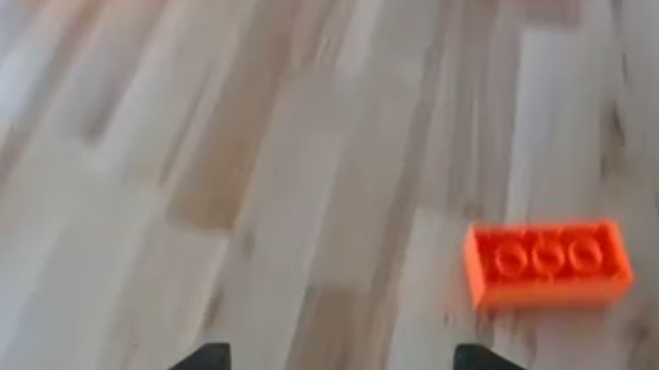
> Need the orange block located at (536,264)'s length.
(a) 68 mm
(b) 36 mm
(a) 68 mm
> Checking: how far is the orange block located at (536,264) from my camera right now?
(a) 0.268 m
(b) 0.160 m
(a) 0.268 m
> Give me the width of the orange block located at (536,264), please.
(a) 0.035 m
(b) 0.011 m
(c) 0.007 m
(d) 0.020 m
(a) 0.035 m
